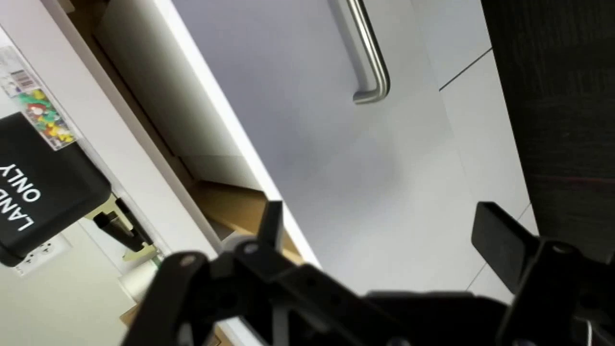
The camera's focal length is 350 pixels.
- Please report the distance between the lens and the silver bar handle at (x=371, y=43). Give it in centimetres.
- approx. 17.9 centimetres
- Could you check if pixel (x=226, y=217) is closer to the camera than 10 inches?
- no
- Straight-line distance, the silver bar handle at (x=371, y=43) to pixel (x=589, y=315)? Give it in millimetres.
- approx. 142 millimetres
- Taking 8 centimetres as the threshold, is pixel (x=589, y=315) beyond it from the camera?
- yes
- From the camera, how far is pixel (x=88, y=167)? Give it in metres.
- approx. 0.538 metres
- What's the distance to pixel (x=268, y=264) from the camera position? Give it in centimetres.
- approx. 10.7 centimetres
